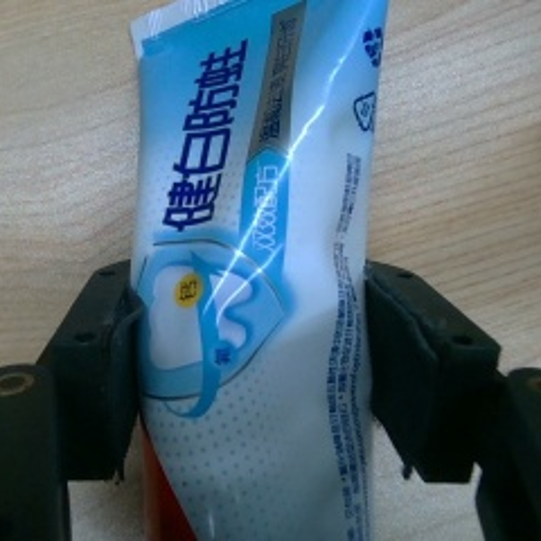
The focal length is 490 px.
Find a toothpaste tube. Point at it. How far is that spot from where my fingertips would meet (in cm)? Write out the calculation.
Where the fingertips would meet: at (244, 303), depth ≈ 11.4 cm
Toothpaste tube: at (253, 260), depth ≈ 7.8 cm
Ahead = object depth − fingertip depth = 7.8 − 11.4 = -3.6 cm
Right of the fingertips ≈ -0.2 cm
Down from the fingertips ≈ -0.9 cm
Straight-line distance = √(ahead² + right² + down²) = √((-3.6)² + (-0.2)² + (-0.9)²) = 3.7 cm
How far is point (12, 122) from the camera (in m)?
0.113
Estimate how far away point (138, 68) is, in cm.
11.0
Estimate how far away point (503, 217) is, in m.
0.111
